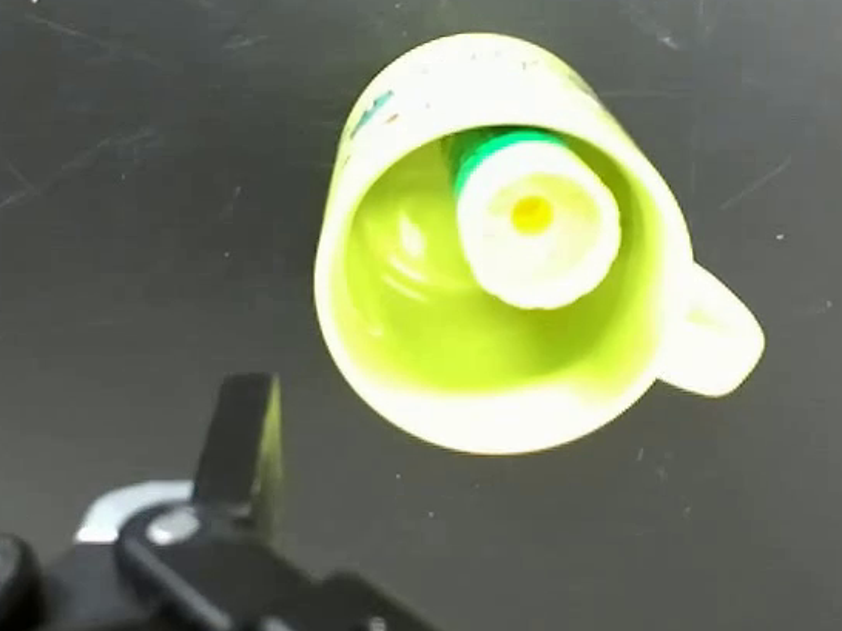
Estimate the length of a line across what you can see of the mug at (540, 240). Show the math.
True span ≈ 8.4 cm
Opposite edges: (341, 371), (653, 166)
Span in the image = √((653 − 341)² + (371 − 166)²) = 373 px
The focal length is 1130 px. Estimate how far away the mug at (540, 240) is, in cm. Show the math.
Distance from the camera = focal length × true span ÷ span in the image = 1130 × 8.4 ÷ 373 = 25.4 cm
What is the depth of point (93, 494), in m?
0.40
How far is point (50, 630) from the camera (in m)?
0.11
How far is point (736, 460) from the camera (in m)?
0.39
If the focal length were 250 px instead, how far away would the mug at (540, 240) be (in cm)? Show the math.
Distance from the camera = focal length × true span ÷ span in the image = 250 × 8.4 ÷ 373 = 5.6 cm
